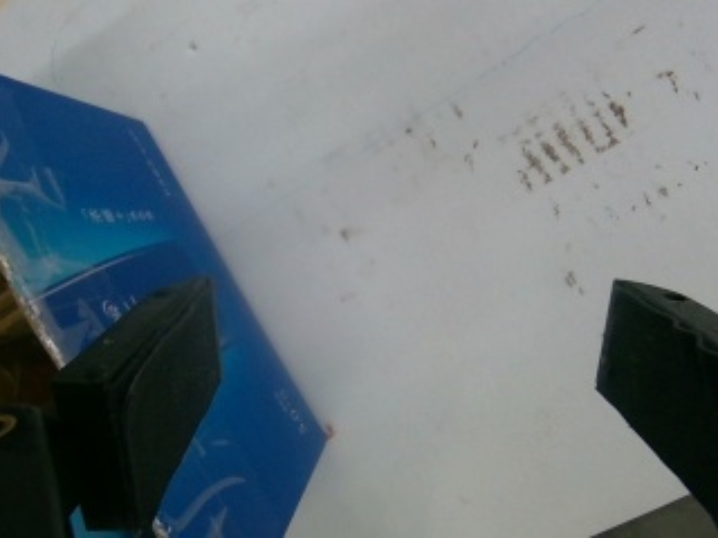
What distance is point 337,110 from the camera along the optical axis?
30.3 cm

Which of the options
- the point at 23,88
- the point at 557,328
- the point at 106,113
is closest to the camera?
the point at 23,88

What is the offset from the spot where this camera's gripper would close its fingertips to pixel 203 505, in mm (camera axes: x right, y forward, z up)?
(-71, 75, -85)

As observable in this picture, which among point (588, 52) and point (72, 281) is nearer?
point (72, 281)

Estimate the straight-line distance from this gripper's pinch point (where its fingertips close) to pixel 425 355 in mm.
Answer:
212

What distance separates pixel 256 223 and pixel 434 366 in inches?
5.84

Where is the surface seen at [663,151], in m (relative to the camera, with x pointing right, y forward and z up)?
(0.181, 0.287, 0.070)

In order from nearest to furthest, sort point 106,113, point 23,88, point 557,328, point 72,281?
point 72,281 → point 23,88 → point 106,113 → point 557,328

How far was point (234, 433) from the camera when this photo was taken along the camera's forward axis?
231mm

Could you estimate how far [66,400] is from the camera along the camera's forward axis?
62mm

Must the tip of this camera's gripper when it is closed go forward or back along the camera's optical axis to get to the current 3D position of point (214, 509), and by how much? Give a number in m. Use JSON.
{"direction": "forward", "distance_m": 0.080}

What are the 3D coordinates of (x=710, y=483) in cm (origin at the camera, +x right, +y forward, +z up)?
(5.1, 7.1, -3.1)

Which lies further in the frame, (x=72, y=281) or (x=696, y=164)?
(x=696, y=164)

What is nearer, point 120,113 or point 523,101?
point 523,101

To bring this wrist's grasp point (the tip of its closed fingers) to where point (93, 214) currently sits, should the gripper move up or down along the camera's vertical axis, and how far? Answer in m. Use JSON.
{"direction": "up", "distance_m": 0.031}

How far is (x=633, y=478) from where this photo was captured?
31.2 centimetres

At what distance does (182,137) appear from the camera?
0.314 m

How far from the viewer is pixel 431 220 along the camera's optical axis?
1.001 feet

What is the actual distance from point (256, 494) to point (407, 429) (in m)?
0.128

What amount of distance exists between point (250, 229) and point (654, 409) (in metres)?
0.269

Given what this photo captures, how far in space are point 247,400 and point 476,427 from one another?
6.01 inches

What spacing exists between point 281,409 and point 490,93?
0.746 ft

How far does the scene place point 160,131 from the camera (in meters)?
0.315

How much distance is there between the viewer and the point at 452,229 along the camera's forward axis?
0.305 meters

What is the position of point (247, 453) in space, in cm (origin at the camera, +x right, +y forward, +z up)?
(-5.3, 23.3, -8.9)

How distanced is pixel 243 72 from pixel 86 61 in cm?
10.7

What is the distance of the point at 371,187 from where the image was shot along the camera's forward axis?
1.005 feet
